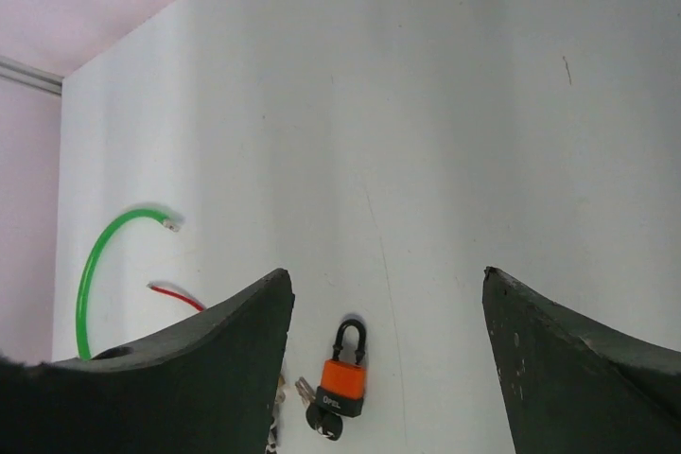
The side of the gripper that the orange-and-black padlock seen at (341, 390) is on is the left.
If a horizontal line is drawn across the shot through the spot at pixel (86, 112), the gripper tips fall below it.
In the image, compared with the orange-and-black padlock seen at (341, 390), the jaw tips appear higher.
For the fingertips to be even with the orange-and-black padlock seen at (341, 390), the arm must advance 4.0 centimeters.
